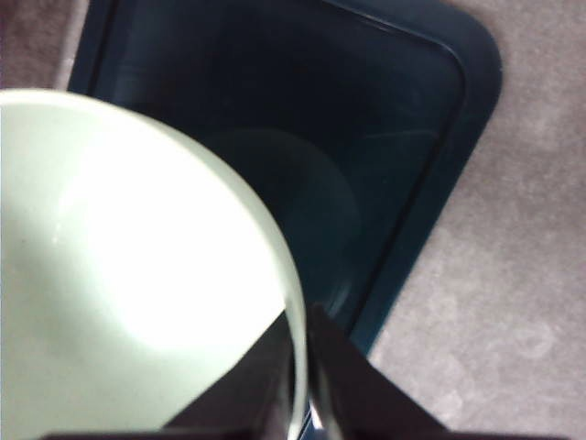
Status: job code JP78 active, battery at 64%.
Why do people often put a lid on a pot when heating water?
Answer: A lid keeps the heat in, so the water boils faster.
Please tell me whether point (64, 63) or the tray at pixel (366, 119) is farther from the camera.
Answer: Point (64, 63)
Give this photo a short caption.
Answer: Pale round dish over a dark tray
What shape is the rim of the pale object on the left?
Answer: Rounded, like a circle
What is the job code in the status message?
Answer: JP78
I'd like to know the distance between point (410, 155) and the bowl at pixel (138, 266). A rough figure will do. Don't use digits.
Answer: Eleven centimetres
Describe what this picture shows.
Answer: A pale, bowl-like object is held close to the camera above a dark, flat item with rounded corners on a mottled gray surface.
